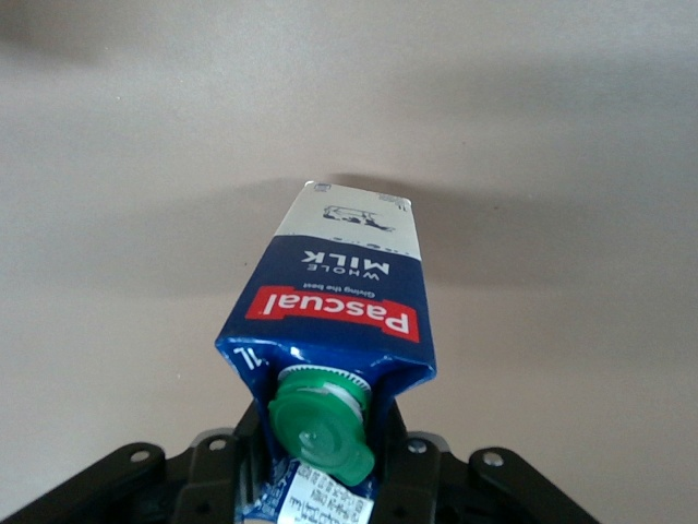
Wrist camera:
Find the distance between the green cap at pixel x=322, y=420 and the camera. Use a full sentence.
Along the camera's viewing axis, the green cap at pixel x=322, y=420 is 11.4 cm out.

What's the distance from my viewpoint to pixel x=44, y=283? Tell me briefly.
Pixel x=44, y=283 has a depth from the camera of 39.6 cm.

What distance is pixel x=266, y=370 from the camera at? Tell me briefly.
The distance from the camera to pixel x=266, y=370 is 12.0 cm.

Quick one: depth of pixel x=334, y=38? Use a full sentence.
The estimated depth of pixel x=334, y=38 from the camera is 29.5 cm.

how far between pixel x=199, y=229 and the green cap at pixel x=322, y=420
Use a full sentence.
The actual distance between pixel x=199, y=229 and the green cap at pixel x=322, y=420 is close to 28.7 cm.

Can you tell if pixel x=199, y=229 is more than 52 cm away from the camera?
no

